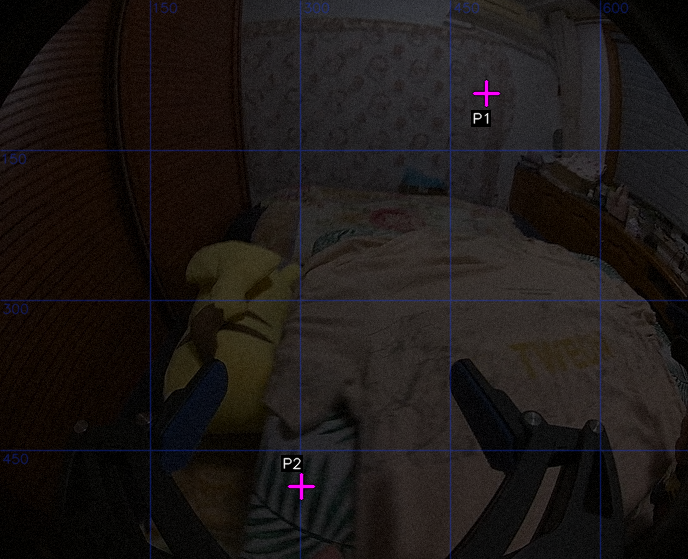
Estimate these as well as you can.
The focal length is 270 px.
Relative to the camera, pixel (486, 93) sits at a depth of 138.4 centimetres.
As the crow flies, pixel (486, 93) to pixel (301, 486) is 237.7 centimetres.
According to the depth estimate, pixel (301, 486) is 12.8 centimetres from the camera.
